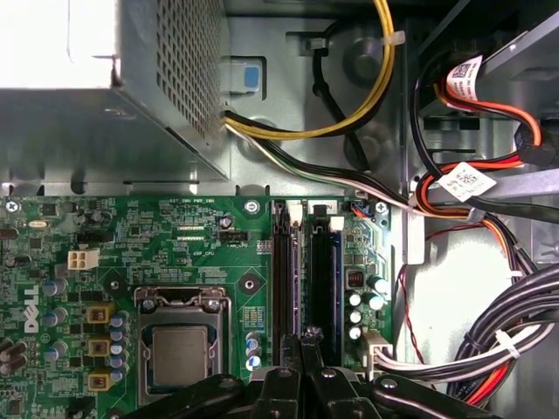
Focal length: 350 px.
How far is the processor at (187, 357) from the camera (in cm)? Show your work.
Actual span ≈ 3.0 cm
Opposite edges: (152, 357), (207, 357)
Apparent span = 207 - 152 = 55 px
Depth = focal length · actual span / apparent span = 350 · 3.0 / 55 = 19.1 cm
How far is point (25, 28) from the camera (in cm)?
5.3
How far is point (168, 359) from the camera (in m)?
0.19
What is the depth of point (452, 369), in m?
0.15
